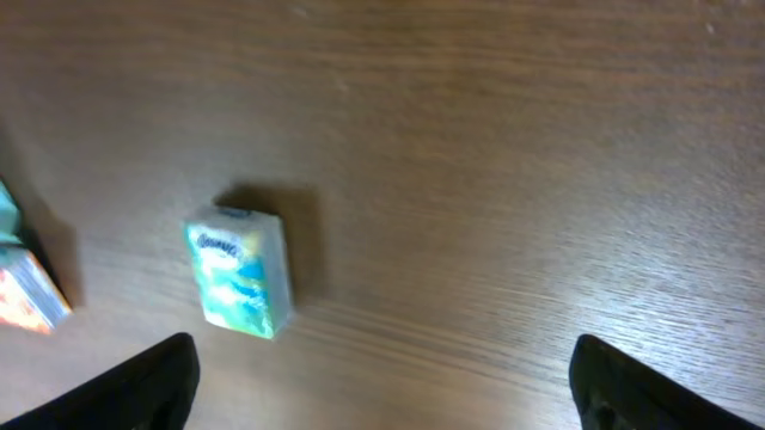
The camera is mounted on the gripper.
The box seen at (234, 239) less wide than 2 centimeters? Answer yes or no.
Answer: No
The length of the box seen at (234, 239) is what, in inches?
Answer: 3.0 inches or so.
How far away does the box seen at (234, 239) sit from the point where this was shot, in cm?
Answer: Depth: 20.8 centimeters.
